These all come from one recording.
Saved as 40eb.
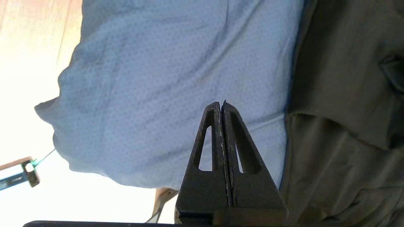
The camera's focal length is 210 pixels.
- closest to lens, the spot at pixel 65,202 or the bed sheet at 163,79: bed sheet at 163,79
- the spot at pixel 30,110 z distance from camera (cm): 84
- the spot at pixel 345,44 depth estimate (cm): 28
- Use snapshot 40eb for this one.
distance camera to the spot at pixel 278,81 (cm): 30
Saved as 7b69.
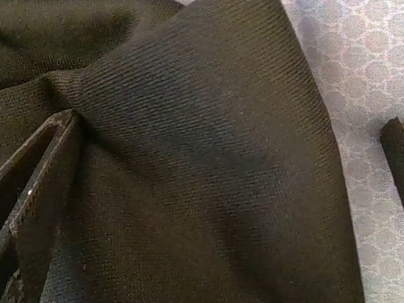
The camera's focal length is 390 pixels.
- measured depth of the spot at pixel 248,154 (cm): 11
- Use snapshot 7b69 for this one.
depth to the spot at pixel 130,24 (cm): 12
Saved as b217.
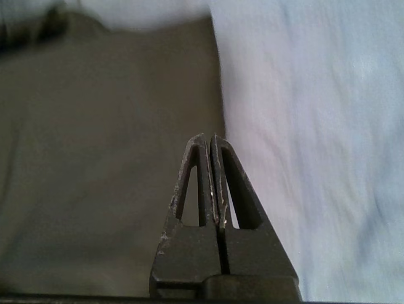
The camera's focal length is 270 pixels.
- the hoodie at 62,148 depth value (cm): 21
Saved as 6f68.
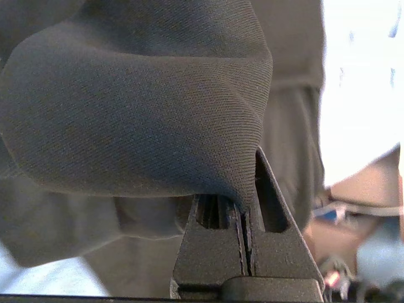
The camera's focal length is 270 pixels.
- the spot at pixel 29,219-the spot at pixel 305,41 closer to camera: spot at pixel 29,219
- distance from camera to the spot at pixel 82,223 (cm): 27
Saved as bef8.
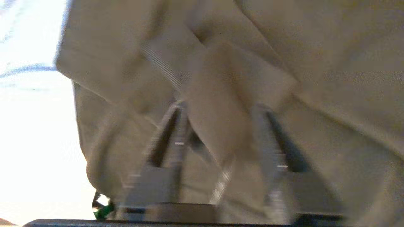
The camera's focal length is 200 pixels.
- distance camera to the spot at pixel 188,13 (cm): 24
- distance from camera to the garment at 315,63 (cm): 23
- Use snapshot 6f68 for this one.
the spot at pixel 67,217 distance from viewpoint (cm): 27
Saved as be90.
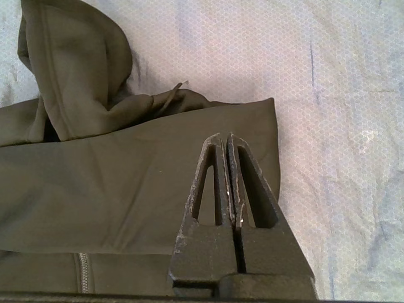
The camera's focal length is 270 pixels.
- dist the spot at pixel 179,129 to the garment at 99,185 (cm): 13
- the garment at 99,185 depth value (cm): 37
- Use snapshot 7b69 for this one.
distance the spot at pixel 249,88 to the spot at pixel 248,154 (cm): 2
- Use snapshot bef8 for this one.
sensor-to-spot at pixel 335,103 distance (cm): 23
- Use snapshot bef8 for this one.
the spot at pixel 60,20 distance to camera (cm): 26
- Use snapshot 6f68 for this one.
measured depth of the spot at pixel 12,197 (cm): 25
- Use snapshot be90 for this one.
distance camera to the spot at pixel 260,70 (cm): 41
